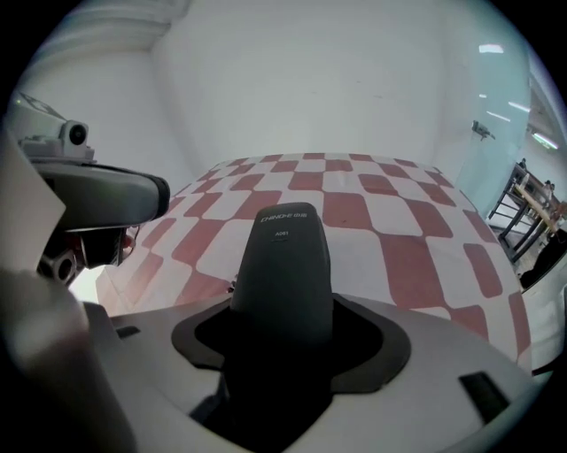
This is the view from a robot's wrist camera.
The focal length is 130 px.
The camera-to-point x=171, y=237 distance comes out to 19.4 centimeters.
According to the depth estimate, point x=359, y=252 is 12.8 centimeters from the camera.
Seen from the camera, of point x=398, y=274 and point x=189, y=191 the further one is point x=189, y=191.
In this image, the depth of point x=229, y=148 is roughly 95.5 centimeters.
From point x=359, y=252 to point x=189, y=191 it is 43.3 centimeters.
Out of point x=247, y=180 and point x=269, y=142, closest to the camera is point x=247, y=180.
